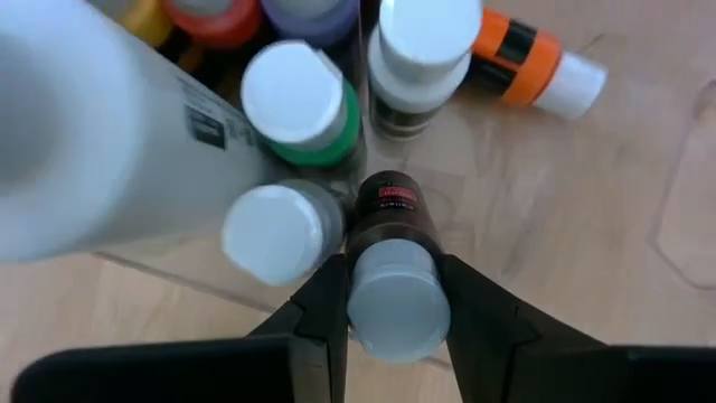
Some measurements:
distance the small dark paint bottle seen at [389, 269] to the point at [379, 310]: 1.0 cm
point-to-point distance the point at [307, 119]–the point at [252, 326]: 14.7 cm
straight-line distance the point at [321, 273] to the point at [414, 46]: 6.2 cm
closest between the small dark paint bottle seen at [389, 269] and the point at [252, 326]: the small dark paint bottle seen at [389, 269]
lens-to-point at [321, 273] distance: 9.1 cm
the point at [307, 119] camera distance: 9.2 cm
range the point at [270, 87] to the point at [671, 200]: 21.3 cm
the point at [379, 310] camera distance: 8.4 cm
